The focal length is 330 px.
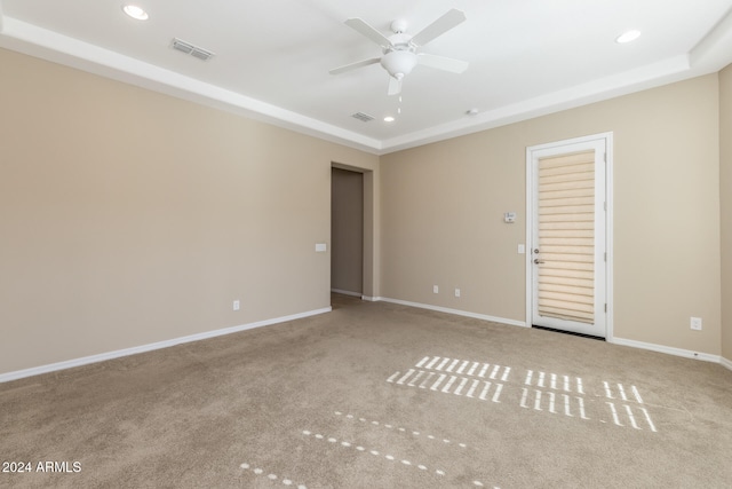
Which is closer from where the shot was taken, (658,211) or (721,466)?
(721,466)

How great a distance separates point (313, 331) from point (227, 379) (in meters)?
1.57

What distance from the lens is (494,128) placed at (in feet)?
15.9

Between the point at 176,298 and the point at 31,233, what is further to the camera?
the point at 176,298

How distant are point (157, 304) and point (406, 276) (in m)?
3.87

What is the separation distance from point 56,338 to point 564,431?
430 centimetres

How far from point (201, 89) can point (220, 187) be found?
44.3 inches

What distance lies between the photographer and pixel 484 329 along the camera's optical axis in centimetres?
445

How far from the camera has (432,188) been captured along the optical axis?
5.61 meters

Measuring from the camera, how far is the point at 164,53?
10.5 ft

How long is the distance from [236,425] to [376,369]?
1.35 m

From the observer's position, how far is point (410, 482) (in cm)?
167

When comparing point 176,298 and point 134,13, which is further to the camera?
point 176,298

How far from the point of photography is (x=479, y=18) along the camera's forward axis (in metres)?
2.68

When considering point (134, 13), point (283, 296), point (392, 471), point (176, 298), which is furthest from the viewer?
point (283, 296)

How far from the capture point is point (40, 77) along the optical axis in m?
2.98

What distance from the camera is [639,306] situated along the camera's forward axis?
3682mm

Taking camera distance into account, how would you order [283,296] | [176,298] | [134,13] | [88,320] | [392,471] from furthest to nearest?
1. [283,296]
2. [176,298]
3. [88,320]
4. [134,13]
5. [392,471]

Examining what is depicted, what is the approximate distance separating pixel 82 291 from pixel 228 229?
158cm

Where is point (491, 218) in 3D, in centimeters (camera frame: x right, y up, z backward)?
(188, 39, -490)

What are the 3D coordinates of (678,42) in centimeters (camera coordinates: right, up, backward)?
(288, 185, -301)

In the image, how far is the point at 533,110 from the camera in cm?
423

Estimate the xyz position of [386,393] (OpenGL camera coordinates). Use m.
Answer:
(0.16, -1.20, -2.64)
